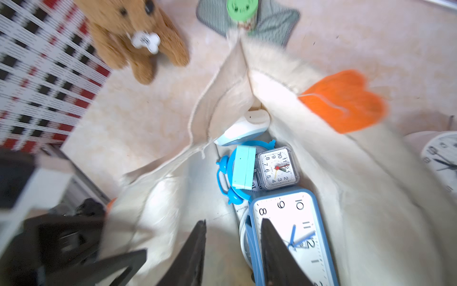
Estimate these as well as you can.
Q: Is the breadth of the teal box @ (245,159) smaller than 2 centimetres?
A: no
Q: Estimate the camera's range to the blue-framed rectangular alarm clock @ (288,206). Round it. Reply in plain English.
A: About 24 centimetres.
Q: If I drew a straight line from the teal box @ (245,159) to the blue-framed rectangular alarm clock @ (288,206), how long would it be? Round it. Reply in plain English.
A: Around 9 centimetres, point to point.
